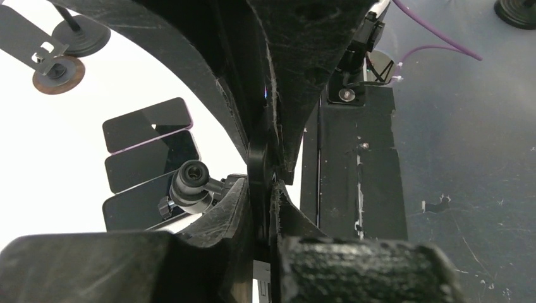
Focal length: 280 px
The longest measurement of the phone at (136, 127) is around 0.146 metres.
